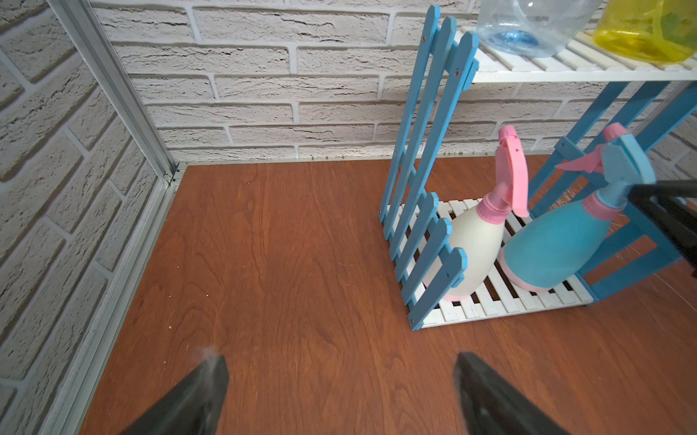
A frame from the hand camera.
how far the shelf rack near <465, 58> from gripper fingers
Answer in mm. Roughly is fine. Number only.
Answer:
226
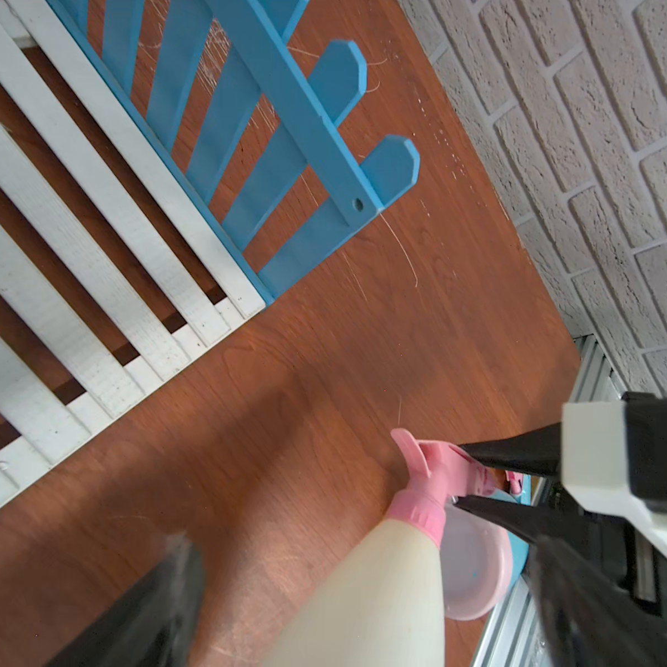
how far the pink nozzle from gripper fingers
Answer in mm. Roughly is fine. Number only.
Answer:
140
